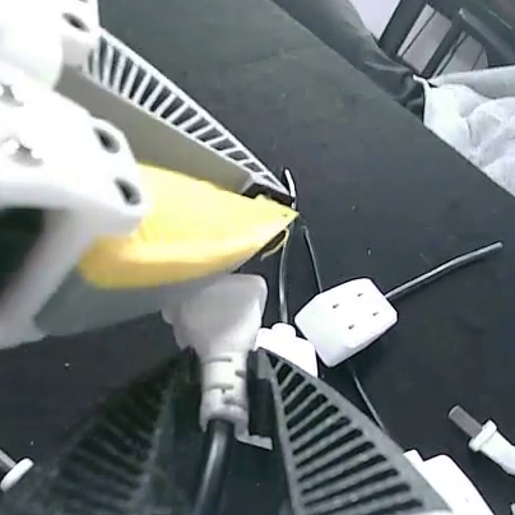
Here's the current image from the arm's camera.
[INFO] the white corded block near <352, 314> width: 0.031 meters.
